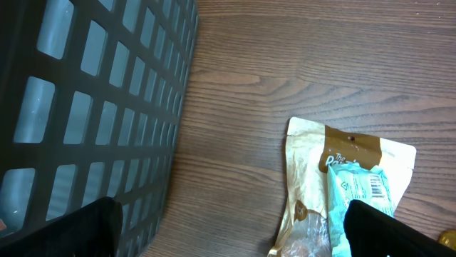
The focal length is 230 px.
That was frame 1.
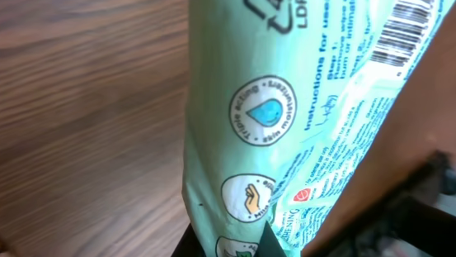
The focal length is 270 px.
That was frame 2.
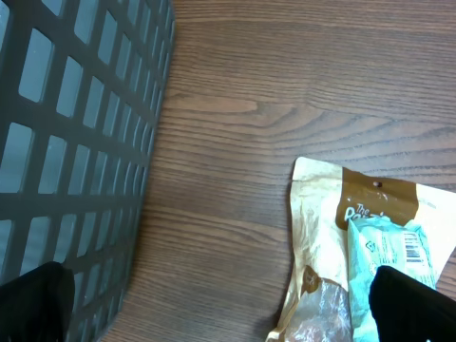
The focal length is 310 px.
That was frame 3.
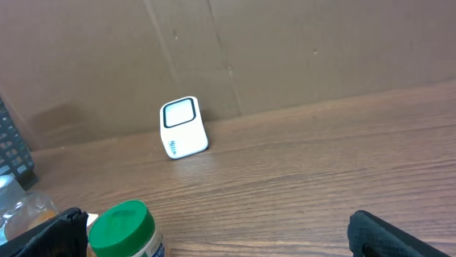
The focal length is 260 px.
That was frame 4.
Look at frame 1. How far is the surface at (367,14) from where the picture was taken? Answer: 12.0 in
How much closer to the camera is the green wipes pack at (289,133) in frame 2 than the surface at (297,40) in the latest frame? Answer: 19.3 in
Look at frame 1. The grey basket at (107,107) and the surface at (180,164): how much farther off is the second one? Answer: 7.3 in
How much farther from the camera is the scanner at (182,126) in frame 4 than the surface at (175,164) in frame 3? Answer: 8.2 in
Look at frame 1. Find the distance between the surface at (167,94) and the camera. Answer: 9.6 in
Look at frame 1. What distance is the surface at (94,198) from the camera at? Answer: 5.4 in
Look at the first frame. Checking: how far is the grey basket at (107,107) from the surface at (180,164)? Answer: 7.7 in
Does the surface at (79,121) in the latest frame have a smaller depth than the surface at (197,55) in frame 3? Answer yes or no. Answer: no
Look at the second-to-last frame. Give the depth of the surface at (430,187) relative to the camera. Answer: 11.5 in
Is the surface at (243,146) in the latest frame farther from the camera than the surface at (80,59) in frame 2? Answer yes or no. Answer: yes
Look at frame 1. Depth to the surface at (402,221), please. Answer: 10.8 in
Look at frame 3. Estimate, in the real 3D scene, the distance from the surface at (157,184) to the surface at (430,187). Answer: 10.4 in
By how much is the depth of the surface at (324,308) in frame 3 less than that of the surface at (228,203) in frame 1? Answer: 2.2 in
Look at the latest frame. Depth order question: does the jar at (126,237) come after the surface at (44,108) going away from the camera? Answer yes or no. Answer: no
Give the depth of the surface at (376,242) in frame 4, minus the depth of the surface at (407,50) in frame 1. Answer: -8.4 in
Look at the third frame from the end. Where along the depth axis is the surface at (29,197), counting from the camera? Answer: 8.0 in
